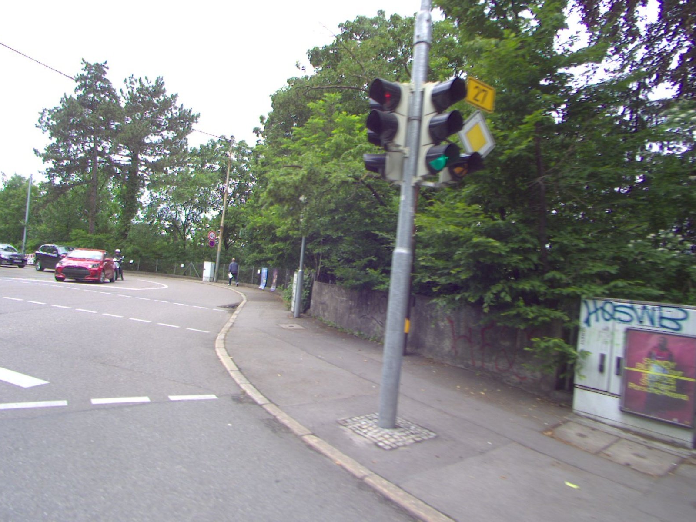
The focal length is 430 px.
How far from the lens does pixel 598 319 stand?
5.18 meters

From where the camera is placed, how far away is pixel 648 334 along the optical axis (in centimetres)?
481

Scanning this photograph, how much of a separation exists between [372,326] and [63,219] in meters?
41.6

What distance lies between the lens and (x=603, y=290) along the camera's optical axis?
5.57 metres

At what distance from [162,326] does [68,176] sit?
4114cm

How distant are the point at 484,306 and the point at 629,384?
2268mm

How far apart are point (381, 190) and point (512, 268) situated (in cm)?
417

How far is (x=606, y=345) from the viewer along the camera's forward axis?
508 centimetres

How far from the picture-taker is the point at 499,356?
6.51 m

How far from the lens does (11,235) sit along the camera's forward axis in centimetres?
5345

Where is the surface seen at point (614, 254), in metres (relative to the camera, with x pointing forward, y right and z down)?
(5.80, 3.47, -0.08)

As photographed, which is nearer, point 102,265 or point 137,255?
point 102,265

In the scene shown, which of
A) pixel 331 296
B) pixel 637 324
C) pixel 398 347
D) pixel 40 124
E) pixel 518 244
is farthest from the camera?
pixel 40 124

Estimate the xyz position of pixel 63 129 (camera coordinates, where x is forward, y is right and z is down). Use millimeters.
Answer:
(32007, -21844, -9667)

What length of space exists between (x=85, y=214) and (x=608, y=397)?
4117cm

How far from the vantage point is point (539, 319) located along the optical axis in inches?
226

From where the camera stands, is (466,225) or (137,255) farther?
(137,255)

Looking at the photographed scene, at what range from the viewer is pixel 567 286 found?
18.9ft

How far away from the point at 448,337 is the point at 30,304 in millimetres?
8861

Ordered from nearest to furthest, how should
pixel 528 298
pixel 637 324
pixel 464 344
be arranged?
pixel 637 324 < pixel 528 298 < pixel 464 344

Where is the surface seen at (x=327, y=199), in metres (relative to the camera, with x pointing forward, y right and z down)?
(10.56, -0.51, -1.43)

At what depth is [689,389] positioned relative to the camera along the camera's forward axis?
4514 mm

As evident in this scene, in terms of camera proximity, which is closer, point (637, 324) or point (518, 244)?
point (637, 324)
